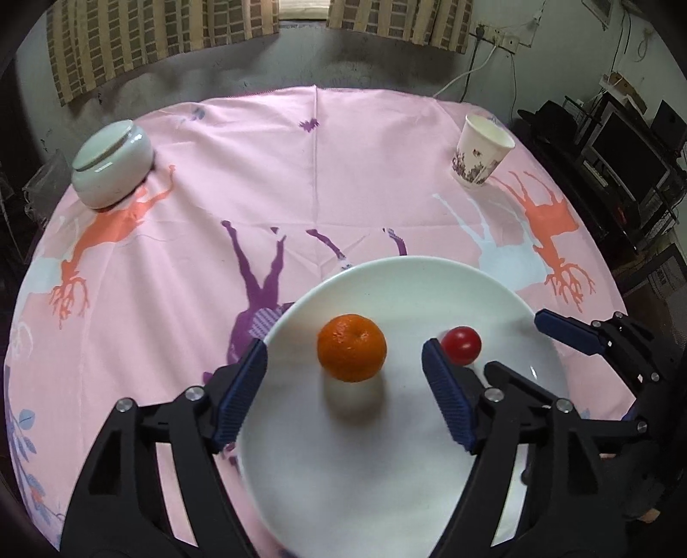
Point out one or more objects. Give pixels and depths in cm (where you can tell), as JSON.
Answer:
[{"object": "white plate", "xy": [387, 472], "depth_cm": 14.1}, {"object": "white lidded ceramic jar", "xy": [113, 163]}, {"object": "paper cup", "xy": [481, 150], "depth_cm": 25.8}, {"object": "small red tomato", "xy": [462, 344], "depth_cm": 16.7}]

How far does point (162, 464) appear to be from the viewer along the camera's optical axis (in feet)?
0.403

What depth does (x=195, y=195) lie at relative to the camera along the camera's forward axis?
0.252 metres

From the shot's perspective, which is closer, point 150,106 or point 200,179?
point 200,179

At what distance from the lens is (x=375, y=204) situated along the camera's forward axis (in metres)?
0.274

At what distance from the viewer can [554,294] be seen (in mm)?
226

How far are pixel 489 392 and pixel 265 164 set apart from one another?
12.38 inches

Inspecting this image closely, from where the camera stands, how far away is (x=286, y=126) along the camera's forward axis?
33.6 cm

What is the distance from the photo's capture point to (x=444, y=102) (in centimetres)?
44.4

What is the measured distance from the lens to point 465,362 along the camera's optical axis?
0.555ft

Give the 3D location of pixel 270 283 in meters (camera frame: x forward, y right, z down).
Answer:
(0.212, -0.060, 0.009)

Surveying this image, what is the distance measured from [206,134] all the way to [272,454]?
0.404m

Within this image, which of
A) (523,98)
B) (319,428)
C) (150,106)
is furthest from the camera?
(523,98)

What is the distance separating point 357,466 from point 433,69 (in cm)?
111.8

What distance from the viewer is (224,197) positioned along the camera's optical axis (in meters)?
0.256

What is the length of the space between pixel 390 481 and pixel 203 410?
0.471 ft

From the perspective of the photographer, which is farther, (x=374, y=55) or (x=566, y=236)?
(x=374, y=55)

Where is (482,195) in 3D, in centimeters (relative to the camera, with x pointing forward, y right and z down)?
(29.9, 18.1, -9.9)
